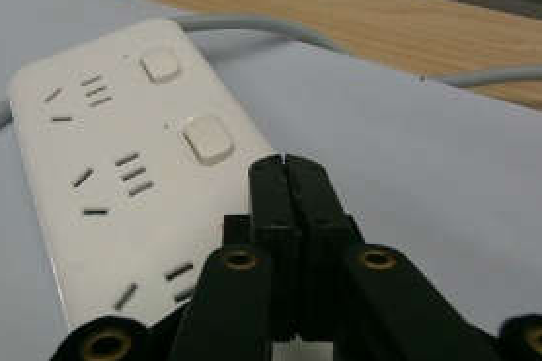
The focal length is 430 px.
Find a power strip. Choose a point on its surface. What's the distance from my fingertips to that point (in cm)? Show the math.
Where the fingertips would meet: at (280, 188), depth ≈ 11.2 cm
Power strip: at (143, 141), depth ≈ 13.4 cm
Ahead = object depth - fingertip depth = 13.4 - 11.2 = 2.2 cm
Right of the fingertips ≈ -4.1 cm
Down from the fingertips ≈ -1.3 cm
Straight-line distance = √(ahead² + right² + down²) = √(2.2² + (-4.1)² + (-1.3)²) = 4.8 cm
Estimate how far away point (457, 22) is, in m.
0.236
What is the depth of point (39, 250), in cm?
14.5
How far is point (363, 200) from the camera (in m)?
0.149
